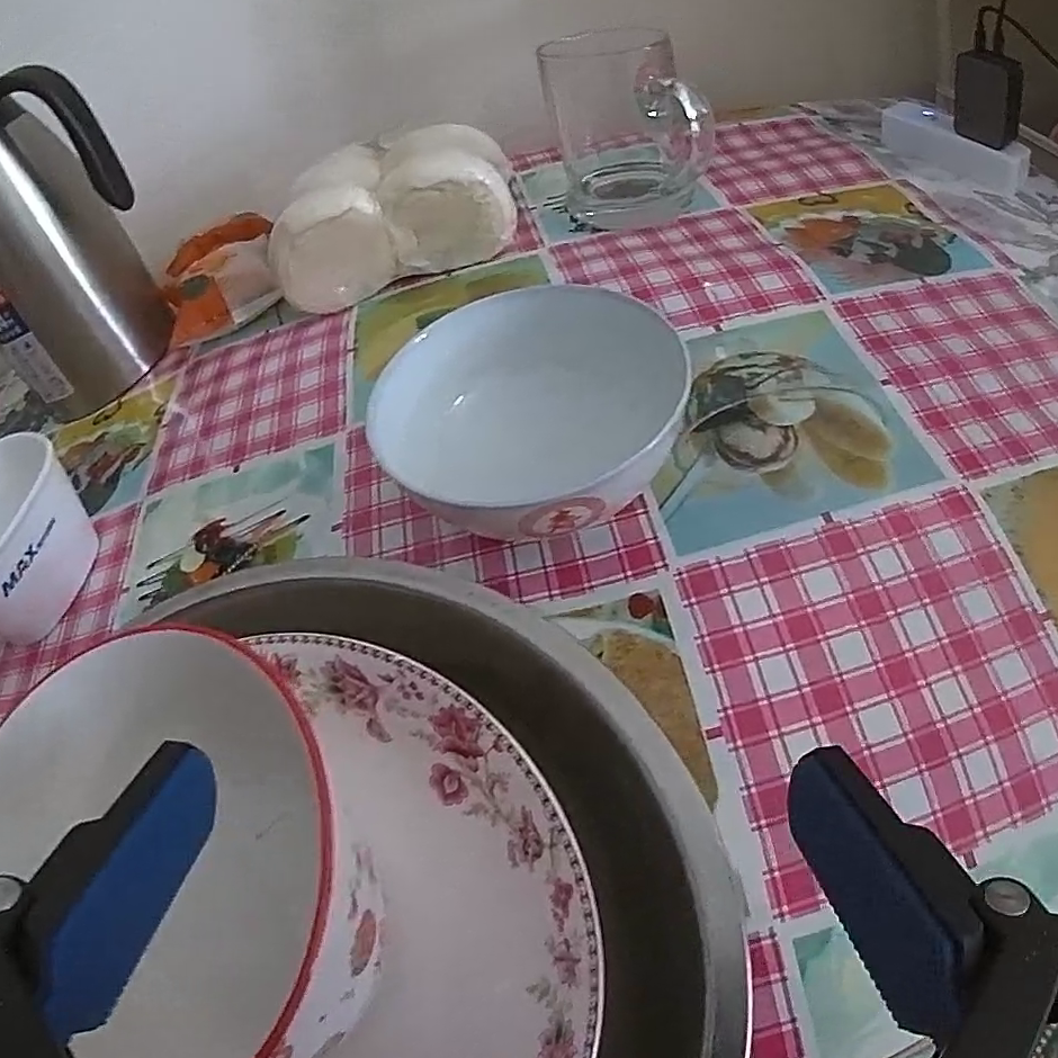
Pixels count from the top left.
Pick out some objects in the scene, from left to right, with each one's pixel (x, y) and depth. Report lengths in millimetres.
- orange plastic package: [221, 278], 405 mm
- clear glass mug: [635, 140], 348 mm
- white power strip: [914, 129], 367 mm
- black power adapter: [988, 83], 291 mm

